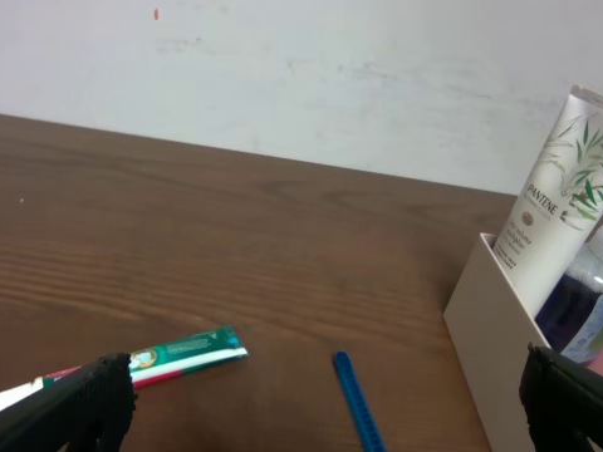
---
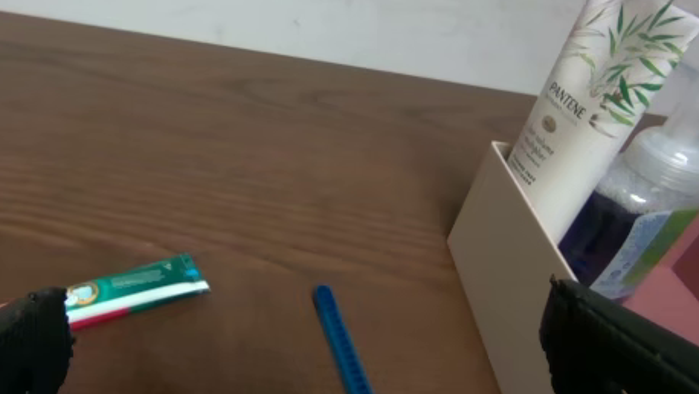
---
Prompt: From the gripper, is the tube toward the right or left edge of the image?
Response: right

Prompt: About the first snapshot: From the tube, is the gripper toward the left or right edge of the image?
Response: left

